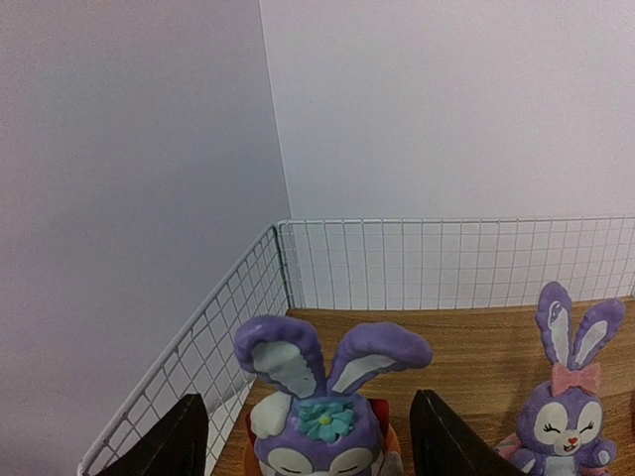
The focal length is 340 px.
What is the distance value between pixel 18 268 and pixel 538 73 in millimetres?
743

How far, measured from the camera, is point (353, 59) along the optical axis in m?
0.511

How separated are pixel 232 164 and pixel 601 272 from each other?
25.58 inches

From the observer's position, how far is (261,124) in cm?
65.3

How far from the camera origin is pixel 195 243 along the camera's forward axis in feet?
1.927

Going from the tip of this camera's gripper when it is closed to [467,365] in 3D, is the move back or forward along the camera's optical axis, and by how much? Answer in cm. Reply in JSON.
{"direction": "forward", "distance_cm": 8.3}

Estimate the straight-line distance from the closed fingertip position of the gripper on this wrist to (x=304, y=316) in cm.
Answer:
15.5

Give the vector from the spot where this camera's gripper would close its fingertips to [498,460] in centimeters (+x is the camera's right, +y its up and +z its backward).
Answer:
(4.1, 0.4, 3.9)

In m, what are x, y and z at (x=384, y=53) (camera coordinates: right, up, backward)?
(0.116, 0.291, -0.473)

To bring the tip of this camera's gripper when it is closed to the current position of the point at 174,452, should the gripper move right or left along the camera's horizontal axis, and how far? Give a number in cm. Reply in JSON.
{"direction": "left", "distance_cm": 3.3}

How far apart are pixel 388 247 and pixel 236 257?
0.296 m

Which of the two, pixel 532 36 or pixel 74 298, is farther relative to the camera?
pixel 74 298

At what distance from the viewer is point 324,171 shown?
2.129ft

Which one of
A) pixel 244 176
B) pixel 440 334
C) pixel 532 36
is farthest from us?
pixel 244 176

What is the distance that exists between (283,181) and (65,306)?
496 millimetres

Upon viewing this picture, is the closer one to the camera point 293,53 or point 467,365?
point 467,365

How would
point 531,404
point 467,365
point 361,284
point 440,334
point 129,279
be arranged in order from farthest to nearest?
point 361,284 > point 129,279 > point 440,334 > point 467,365 > point 531,404

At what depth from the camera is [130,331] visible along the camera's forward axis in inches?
19.91

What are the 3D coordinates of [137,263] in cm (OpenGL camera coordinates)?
(-27.9, -4.0, -50.2)

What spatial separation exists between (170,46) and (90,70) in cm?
14.3

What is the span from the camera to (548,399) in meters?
0.094

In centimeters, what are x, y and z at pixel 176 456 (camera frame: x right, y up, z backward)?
(-3.4, -5.5, -6.9)

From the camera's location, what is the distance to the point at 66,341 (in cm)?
41.7

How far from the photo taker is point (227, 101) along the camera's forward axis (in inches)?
22.86

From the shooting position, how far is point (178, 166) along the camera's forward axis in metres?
0.531

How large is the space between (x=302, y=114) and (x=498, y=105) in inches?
14.41
